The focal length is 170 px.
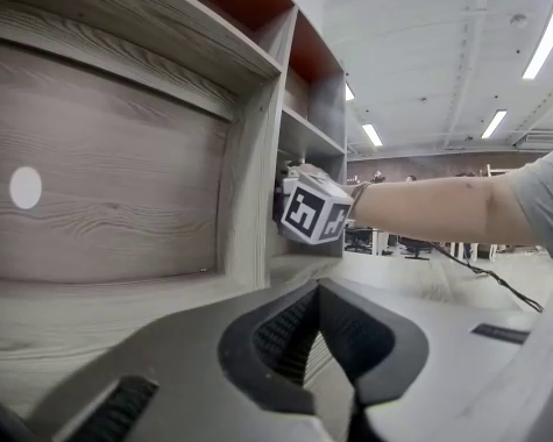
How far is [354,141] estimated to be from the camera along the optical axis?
13.212 ft

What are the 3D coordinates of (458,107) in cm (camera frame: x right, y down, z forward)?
(343.9, -209.7, 178.1)

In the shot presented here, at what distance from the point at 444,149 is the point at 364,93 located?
2953mm

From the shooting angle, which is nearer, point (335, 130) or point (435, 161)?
point (335, 130)

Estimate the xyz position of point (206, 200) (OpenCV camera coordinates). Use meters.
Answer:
(-0.123, -0.033, 0.302)

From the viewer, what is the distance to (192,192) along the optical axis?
0.925 ft

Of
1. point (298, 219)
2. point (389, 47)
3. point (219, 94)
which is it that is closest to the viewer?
point (298, 219)

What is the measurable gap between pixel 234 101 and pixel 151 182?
20.4cm

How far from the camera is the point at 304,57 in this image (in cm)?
34.7

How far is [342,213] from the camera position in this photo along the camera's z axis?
0.715 ft

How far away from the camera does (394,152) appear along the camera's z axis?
12.614 feet

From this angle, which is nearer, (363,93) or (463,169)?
(363,93)

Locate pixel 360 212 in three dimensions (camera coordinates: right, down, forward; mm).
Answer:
(142, -12, 276)

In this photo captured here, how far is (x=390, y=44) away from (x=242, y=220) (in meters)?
2.875

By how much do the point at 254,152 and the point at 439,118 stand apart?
4.571 meters

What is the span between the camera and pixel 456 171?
115.39 inches

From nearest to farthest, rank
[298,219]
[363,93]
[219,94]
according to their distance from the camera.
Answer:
1. [298,219]
2. [219,94]
3. [363,93]

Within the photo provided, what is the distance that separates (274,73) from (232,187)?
198mm

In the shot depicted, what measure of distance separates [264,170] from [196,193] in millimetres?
132

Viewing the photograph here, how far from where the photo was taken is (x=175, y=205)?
0.264 meters

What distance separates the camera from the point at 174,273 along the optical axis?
0.269m

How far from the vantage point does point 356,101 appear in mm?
2626

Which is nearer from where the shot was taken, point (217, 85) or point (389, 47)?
point (217, 85)
